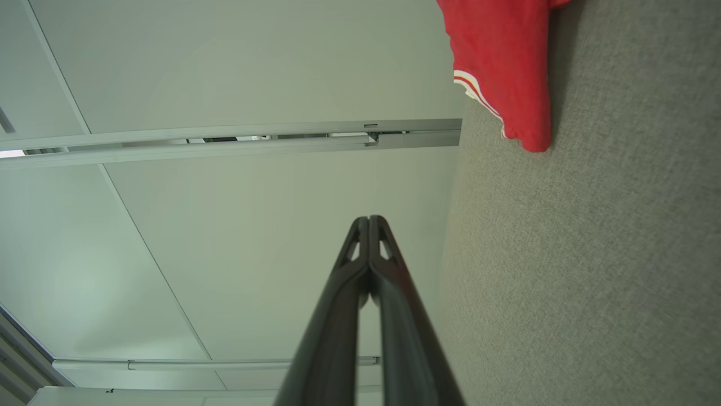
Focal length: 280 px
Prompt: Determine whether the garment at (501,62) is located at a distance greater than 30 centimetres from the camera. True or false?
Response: false

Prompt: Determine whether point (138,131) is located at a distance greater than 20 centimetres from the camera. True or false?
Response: true

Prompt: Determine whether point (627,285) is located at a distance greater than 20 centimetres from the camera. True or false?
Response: false

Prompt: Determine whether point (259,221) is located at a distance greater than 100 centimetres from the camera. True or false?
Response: false

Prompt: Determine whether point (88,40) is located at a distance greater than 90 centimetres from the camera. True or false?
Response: false

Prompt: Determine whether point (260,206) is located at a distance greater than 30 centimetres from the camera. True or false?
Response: true

